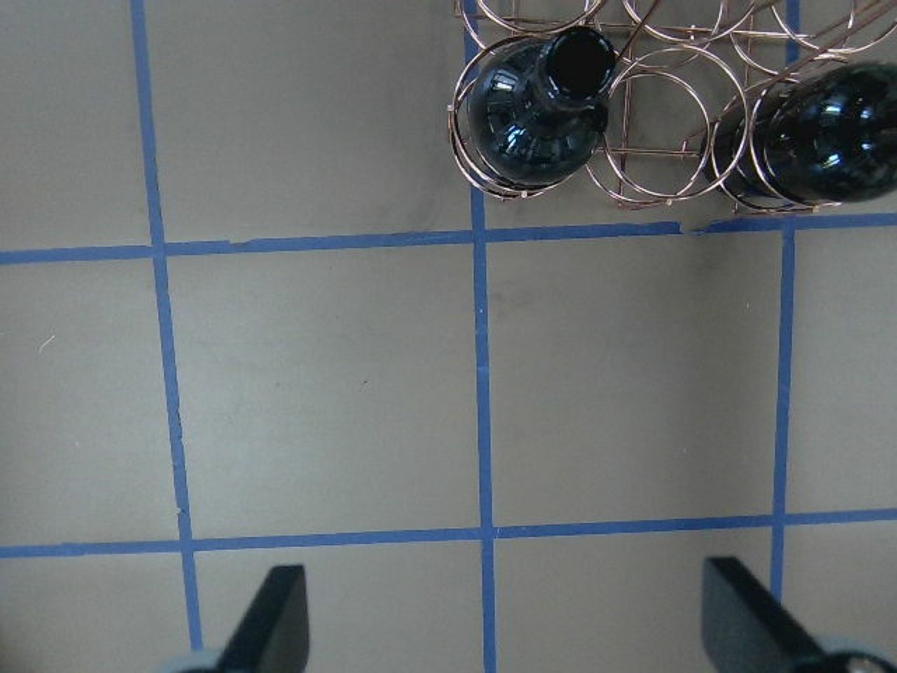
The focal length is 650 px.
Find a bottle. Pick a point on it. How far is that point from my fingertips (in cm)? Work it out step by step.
Where the fingertips would meet: pixel (500, 575), depth ≈ 16.0 cm
Bottle: pixel (552, 140), depth ≈ 31.0 cm
Forward = object depth - fingertip depth = 31.0 - 16.0 = 15.0 cm
Right of the fingertips ≈ 3.5 cm
Down from the fingertips ≈ -15.2 cm
Total distance = √(forward² + right² + down²) = √(15.0² + 3.5² + (-15.2)²) = 21.6 cm
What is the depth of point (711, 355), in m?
0.506
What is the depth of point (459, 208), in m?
0.489
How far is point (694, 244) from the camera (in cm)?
49.4
